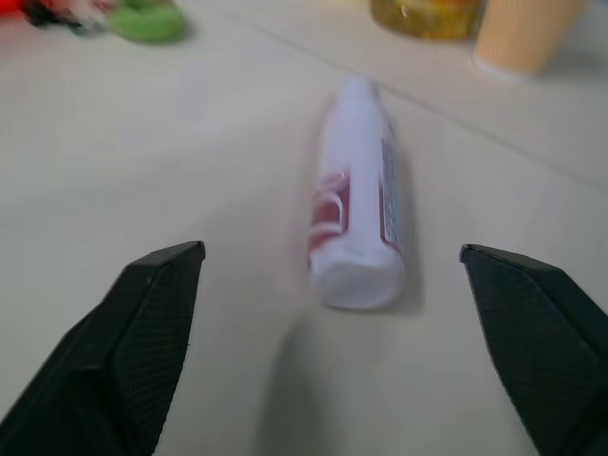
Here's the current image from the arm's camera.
From the camera, how far is the surface at [147, 298]? A rough figure will do.

67 mm.

From the camera, how far is the surface at [156, 382]? A rough figure will do.

68 mm.

From the camera, how far is the surface at [328, 349]? A rough figure will do.

140 mm.

